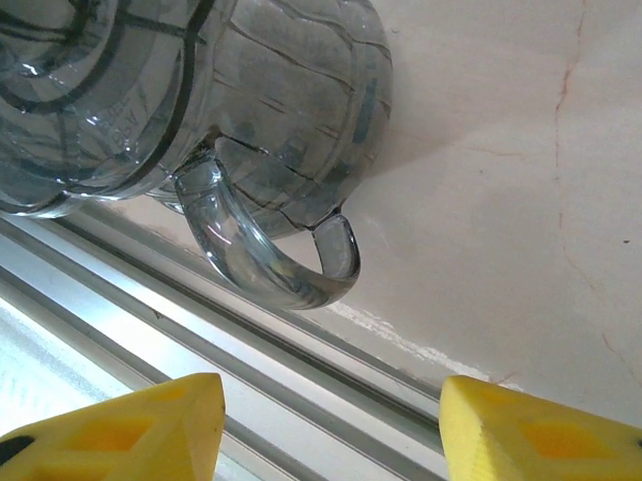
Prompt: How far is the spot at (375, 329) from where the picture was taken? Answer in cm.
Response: Approximately 17.1 centimeters

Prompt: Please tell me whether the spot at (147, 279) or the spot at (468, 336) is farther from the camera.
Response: The spot at (147, 279)

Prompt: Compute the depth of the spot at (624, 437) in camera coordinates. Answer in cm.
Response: Approximately 6.3 centimeters

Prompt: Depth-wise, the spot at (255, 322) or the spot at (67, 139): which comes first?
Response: The spot at (67, 139)

